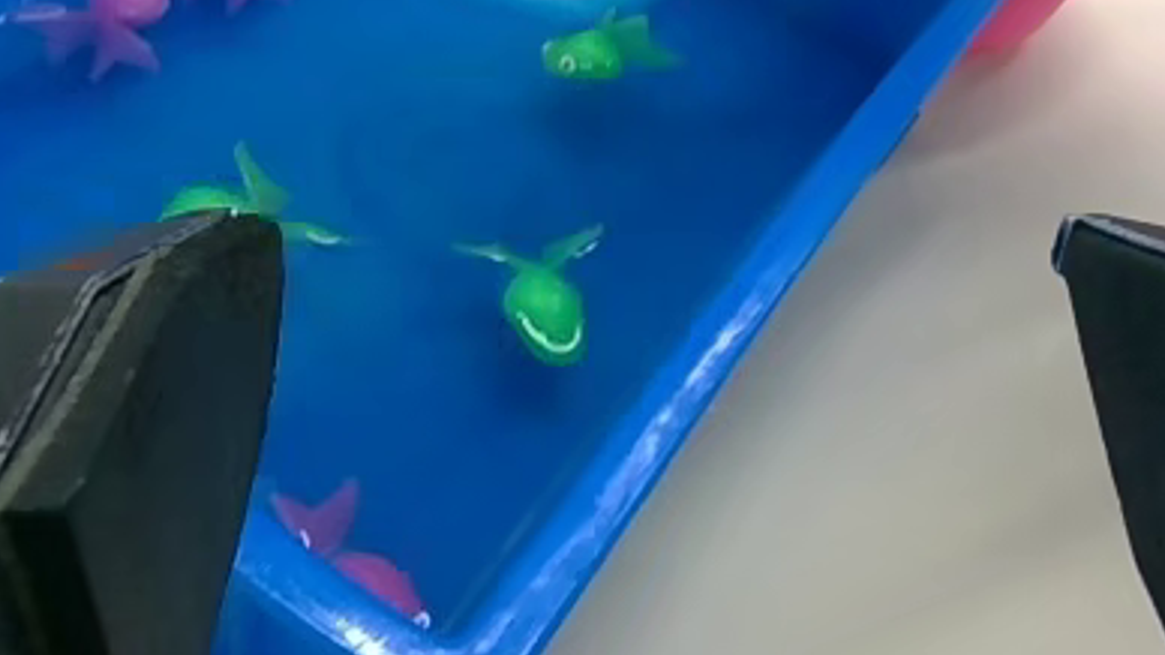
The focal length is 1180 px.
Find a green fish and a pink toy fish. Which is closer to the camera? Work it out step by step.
Green fish: at (617, 46), depth: about 32.7 cm
Pink toy fish: at (130, 1), depth: about 27.5 cm
Depths: 27.5 < 32.7
Closer to the camera: pink toy fish
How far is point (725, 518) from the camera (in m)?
0.265
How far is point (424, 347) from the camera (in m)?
0.256
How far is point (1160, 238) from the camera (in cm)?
8.7
